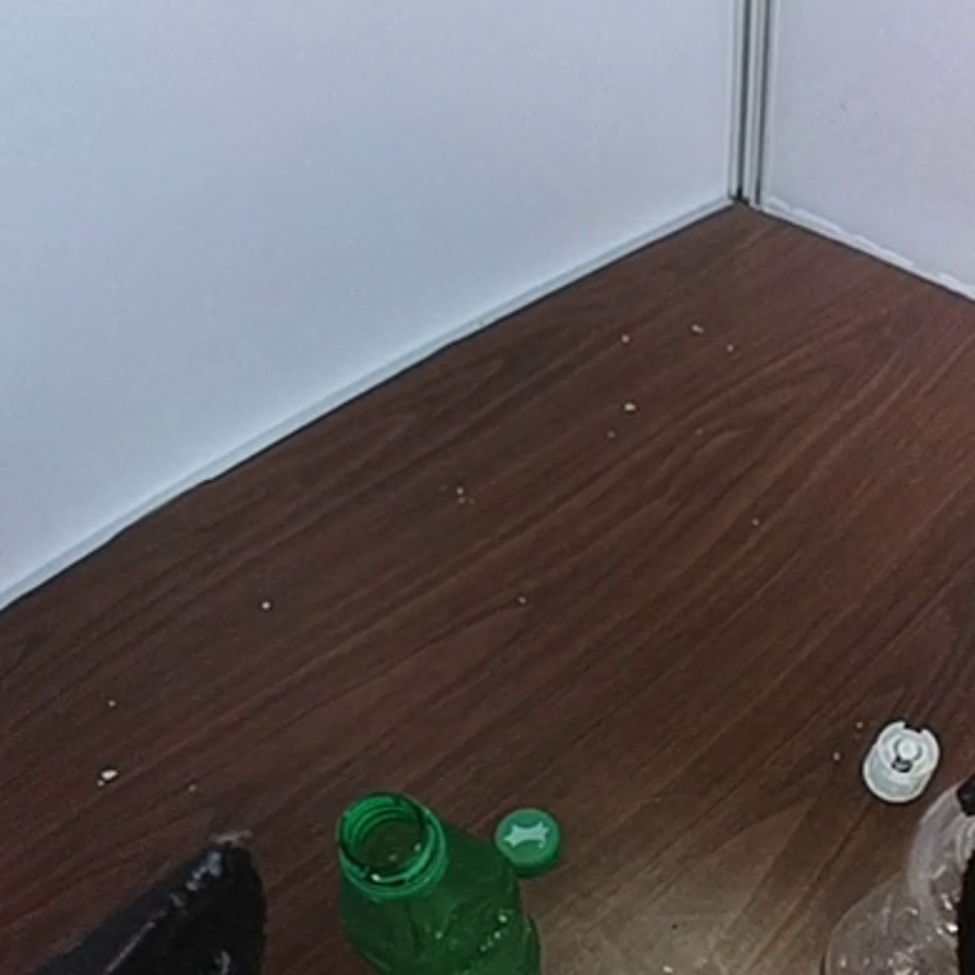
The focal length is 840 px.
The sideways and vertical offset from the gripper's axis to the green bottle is 5.1 cm to the left and 12.4 cm down.
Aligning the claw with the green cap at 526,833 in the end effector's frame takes 3.7 cm to the left and 21.0 cm down.
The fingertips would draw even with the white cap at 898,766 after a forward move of 21.0 cm.
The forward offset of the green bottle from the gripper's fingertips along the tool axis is 8.3 cm.
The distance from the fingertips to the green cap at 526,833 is 28.6 cm.
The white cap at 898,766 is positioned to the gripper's right.
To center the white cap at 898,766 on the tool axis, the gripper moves 13.6 cm to the right and 19.1 cm down.
